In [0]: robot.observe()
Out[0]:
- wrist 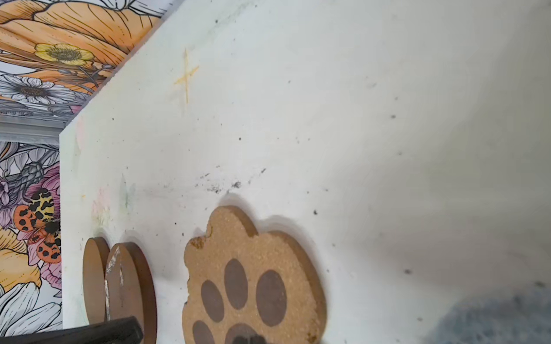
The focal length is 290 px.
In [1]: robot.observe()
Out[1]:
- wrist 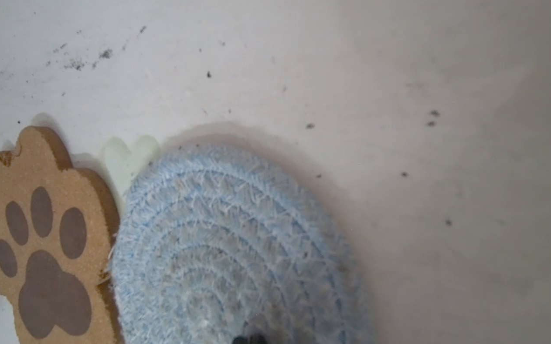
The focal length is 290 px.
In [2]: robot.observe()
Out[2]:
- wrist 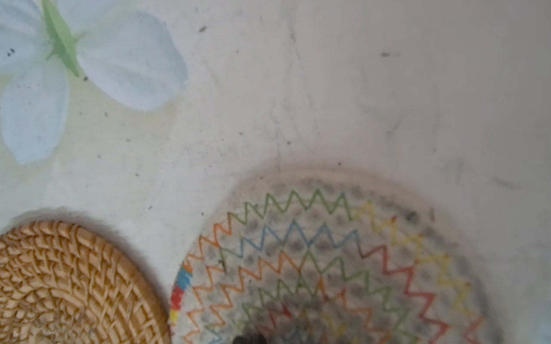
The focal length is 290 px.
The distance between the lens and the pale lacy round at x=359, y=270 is 0.088 m.
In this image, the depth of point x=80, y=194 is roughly 0.109 m.
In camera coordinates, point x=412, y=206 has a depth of 0.088 m.
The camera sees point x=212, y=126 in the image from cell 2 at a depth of 0.097 m.
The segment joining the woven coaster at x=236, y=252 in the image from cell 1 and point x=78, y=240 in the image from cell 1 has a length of 0.084 m.
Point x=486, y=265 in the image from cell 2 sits 0.085 m from the camera.
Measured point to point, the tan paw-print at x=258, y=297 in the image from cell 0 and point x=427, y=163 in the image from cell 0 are 0.093 m apart.
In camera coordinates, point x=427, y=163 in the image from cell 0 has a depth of 0.097 m.
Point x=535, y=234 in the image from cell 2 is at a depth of 0.084 m.
